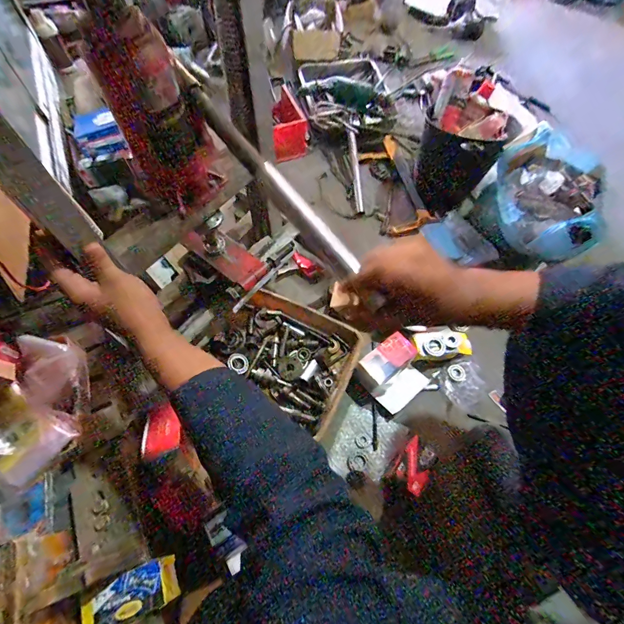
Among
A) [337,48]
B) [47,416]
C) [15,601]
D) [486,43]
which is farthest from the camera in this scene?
[486,43]

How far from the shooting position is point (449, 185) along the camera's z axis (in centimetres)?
92.9

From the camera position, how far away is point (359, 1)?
1.552 metres

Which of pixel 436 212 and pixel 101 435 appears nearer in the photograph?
pixel 101 435

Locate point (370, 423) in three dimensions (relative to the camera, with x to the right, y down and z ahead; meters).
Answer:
(0.125, 0.242, 0.716)

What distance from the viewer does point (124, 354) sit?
0.638 m

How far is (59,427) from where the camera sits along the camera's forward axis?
0.520 m

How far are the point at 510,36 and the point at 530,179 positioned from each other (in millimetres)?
1883

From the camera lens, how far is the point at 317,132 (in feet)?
3.704

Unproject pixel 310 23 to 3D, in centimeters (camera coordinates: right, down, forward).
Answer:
(-0.9, -115.8, 138.7)

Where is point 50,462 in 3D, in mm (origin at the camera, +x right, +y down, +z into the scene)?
(-399, 229, 494)

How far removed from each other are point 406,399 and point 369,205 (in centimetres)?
58.1

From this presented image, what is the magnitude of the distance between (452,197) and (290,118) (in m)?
0.619

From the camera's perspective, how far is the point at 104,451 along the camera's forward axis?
1.808 feet

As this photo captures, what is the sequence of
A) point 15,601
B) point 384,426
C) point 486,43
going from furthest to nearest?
point 486,43 > point 384,426 > point 15,601

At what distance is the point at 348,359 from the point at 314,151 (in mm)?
764

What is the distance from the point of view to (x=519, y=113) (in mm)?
959

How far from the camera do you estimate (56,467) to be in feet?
1.629

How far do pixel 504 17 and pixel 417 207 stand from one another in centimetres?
179.5

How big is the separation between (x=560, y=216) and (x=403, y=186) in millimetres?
442

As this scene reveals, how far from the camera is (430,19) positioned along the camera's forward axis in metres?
1.484

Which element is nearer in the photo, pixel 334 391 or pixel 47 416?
pixel 47 416
